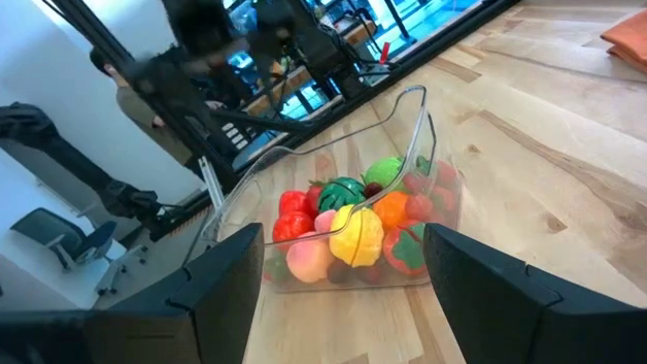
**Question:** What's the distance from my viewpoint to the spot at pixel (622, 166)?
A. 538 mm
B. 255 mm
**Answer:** B

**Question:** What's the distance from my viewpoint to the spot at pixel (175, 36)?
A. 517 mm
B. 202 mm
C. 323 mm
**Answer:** C

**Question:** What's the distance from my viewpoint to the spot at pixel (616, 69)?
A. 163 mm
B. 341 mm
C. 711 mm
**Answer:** B

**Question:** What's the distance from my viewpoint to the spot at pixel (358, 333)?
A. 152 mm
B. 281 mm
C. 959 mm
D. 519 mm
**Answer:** B

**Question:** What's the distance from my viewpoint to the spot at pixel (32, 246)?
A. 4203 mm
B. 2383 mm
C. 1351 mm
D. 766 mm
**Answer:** B

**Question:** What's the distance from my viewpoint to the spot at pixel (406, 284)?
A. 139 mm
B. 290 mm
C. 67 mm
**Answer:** B

